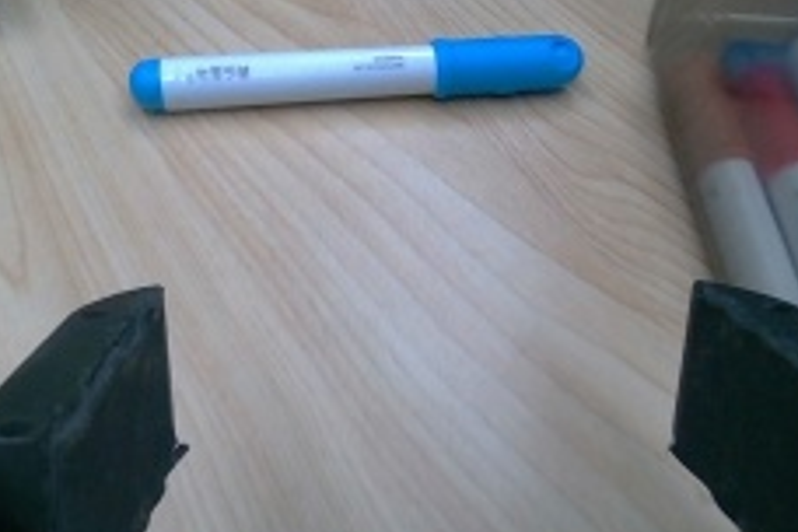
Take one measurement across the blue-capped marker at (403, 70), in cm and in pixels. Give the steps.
Actual span ≈ 13.4 cm
Edge pixels: (130, 86), (581, 61)
Span in pixels = √((581 − 130)² + (86 − 61)²) = 452 px
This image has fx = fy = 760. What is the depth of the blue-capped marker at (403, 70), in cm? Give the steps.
Distance from the camera = focal length × actual span / span in pixels = 760 × 13.4 / 452 = 22.5 cm
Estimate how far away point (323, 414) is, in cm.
17.7
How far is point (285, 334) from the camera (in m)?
0.19
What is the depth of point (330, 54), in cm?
22.3
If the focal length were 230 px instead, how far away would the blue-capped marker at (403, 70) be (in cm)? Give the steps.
Distance from the camera = focal length × actual span / span in pixels = 230 × 13.4 / 452 = 6.8 cm
